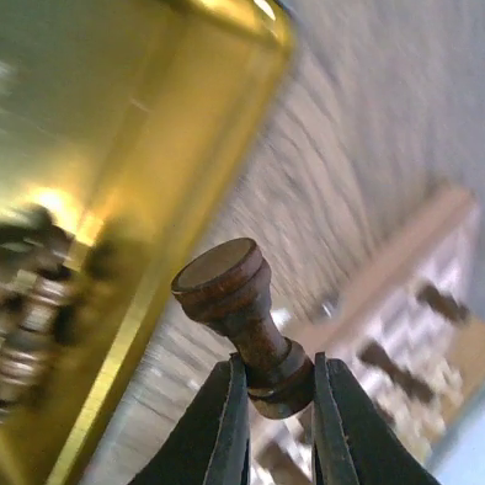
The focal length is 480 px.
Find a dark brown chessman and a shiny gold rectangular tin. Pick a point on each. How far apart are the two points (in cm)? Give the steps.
Dark brown chessman: at (222, 287), depth ≈ 8.0 cm
Shiny gold rectangular tin: at (83, 65), depth ≈ 13.4 cm
Offset in the image plane ≈ 7.0 cm
Depth offset = 13.4 − 8.0 = 5.4 cm
Straight-line distance = √(offset in the image plane² + depth offset²) = √(7.0² + 5.4²) = 8.8 cm
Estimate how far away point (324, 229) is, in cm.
26.9
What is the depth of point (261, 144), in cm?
20.3
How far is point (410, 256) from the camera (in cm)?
32.5
